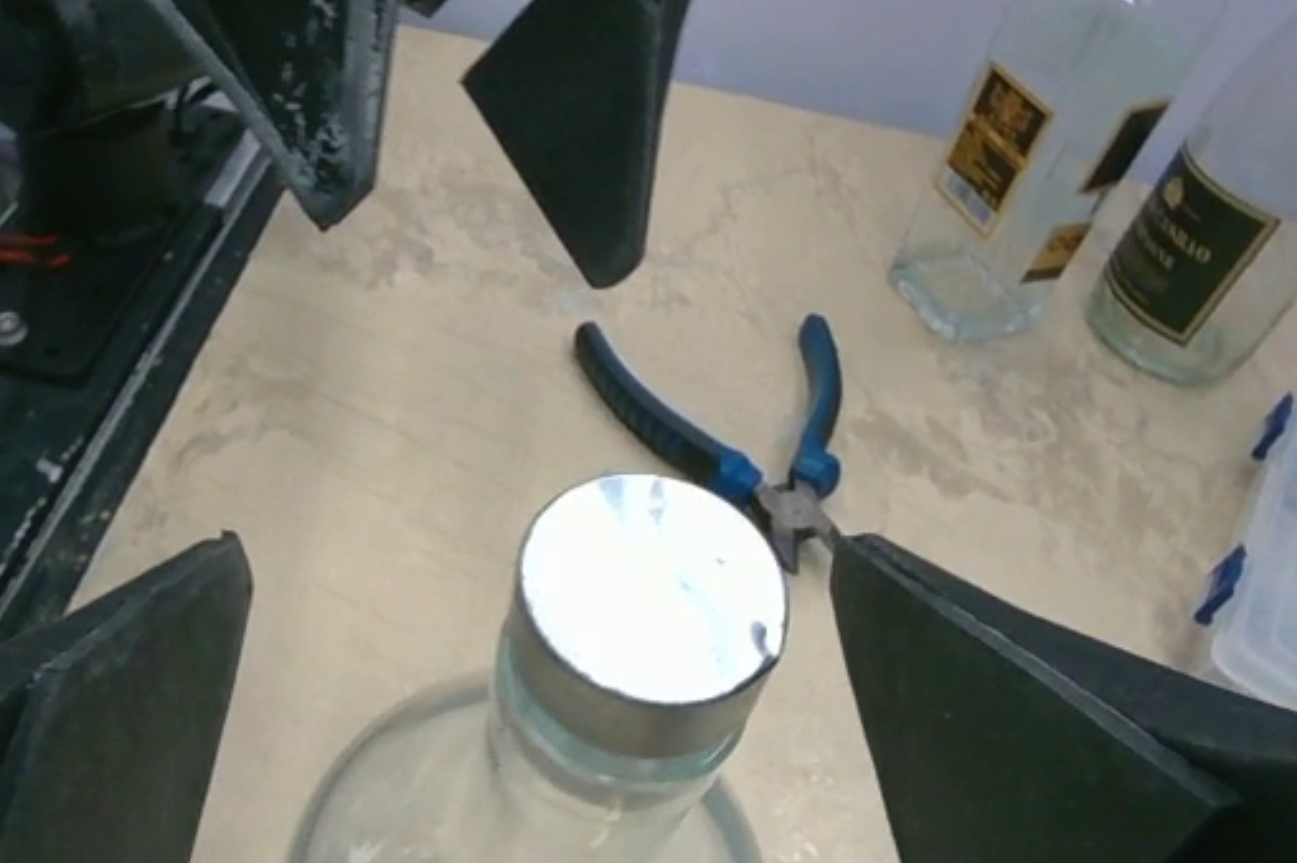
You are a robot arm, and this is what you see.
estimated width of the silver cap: 3.1 centimeters
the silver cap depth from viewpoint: 12.7 centimeters
